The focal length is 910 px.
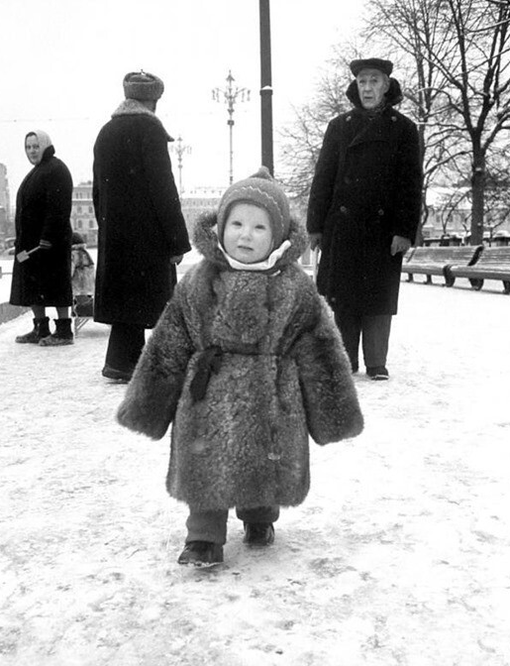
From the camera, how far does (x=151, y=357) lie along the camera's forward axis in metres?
2.70

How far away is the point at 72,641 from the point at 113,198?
384cm

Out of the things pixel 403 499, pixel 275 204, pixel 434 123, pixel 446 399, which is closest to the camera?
pixel 275 204

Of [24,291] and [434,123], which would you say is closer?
[24,291]

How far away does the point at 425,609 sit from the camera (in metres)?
2.38

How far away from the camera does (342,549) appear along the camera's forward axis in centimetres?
286

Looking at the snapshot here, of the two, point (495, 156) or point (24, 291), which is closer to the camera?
point (24, 291)

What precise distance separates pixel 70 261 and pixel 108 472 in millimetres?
4337

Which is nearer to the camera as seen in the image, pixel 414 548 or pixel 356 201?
pixel 414 548

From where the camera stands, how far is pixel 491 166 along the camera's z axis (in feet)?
98.5

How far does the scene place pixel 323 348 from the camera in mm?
2699

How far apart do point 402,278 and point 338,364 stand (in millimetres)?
19419

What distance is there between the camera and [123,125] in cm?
561

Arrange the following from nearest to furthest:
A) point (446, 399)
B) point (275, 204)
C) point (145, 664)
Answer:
1. point (145, 664)
2. point (275, 204)
3. point (446, 399)

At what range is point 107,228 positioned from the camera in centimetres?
569

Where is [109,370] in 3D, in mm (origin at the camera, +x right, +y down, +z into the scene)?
(-949, 242, 5957)

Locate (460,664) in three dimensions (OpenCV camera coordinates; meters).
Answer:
(0.47, 0.75, 2.07)

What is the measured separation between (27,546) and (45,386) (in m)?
3.08

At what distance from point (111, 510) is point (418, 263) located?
16.6 meters

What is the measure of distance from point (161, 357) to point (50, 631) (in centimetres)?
83

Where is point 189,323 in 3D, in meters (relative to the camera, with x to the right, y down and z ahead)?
(-0.19, -0.03, 2.67)

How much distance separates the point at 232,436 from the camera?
8.58 feet

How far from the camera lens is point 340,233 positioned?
5.92 meters
